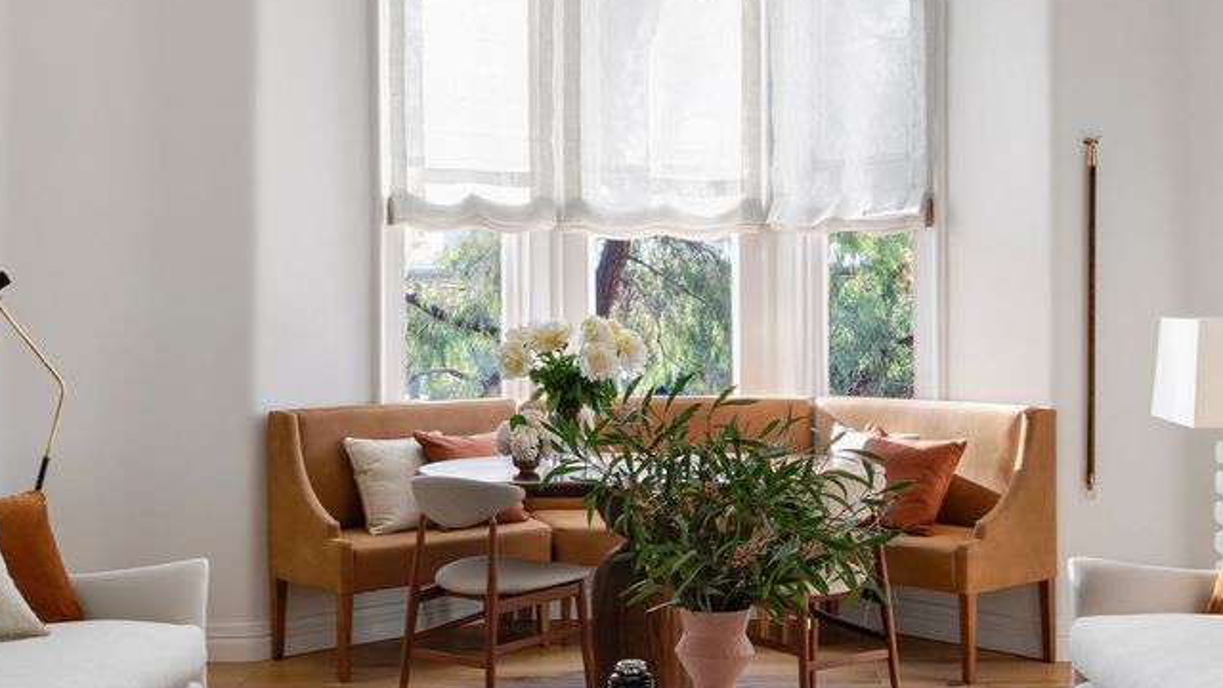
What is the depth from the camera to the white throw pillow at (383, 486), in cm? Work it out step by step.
Edge pixels: (383, 438), (383, 534)
Actual span across the line of sight ≈ 33.2 cm
Span in pixels = 534 − 438 = 96 px
Focal length ≈ 1580 px
Distance from the camera = focal length × actual span ÷ span in pixels = 1580 × 33.2 ÷ 96 = 546.4 cm
